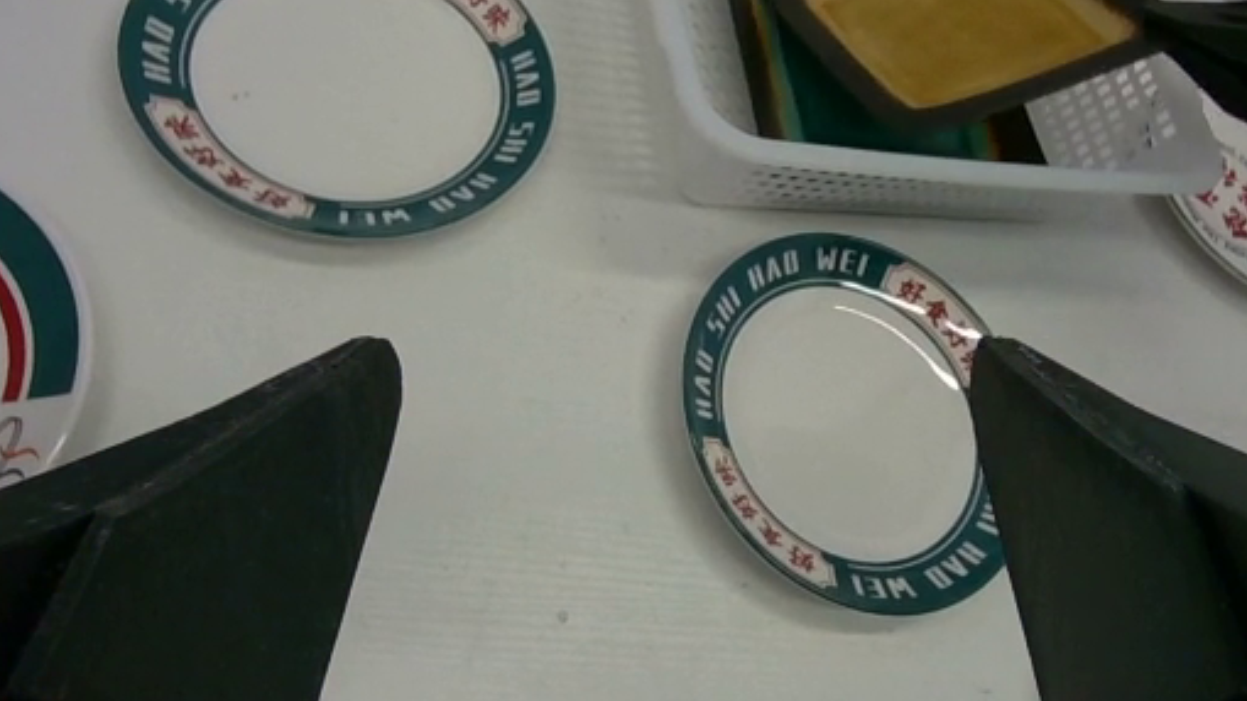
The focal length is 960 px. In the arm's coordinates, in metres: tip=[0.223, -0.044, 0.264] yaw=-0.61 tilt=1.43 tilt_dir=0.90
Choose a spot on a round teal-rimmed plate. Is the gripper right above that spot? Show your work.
Round teal-rimmed plate: at (8, 302)
Going straight down, the gripper lands at: (446, 635)
Error right in the image ≈ -0.180 m
Error up in the image ≈ 0.107 m
Image right, in the arm's axes = (cos(yaw), sin(yaw)) = (cos(-0.61), sin(-0.61)) = (0.820, -0.573)
Image up, in the arm's axes = (-sin(yaw), cos(yaw)) = (0.573, 0.820)
Move = error right · image right + error up · image up = -0.180 · (0.820, -0.573) + 0.107 · (0.573, 0.820) = (-0.086, 0.191) m
Target = tip + move = (0.223, -0.044) + (-0.086, 0.191) = (0.137, 0.147) m
Distance to move = √((-0.086)² + 0.191²) = 0.209 m
Lined up (within 0.02 m)? 0.209 ≥ 0.02, so no
